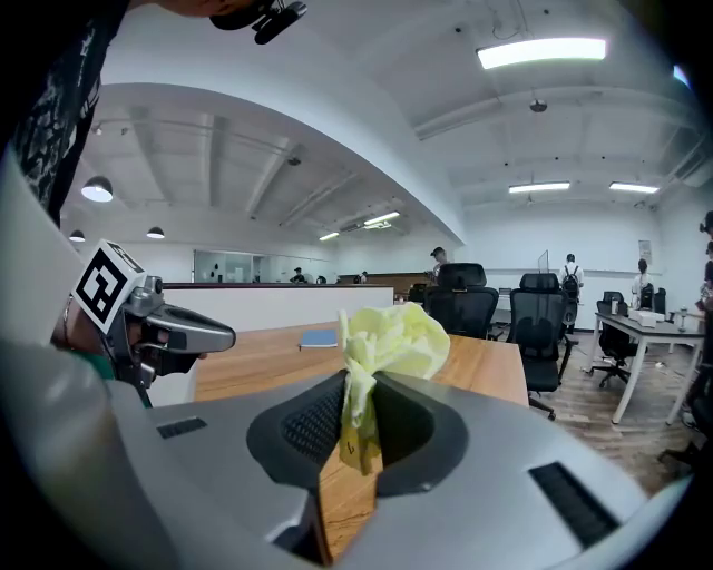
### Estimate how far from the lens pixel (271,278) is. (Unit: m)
5.34

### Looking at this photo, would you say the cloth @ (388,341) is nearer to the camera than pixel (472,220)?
Yes

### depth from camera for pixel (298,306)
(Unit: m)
0.93

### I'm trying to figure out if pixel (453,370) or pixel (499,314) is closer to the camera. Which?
pixel (453,370)

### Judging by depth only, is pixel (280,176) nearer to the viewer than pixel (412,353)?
No

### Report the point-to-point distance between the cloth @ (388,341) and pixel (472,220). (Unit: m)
5.15

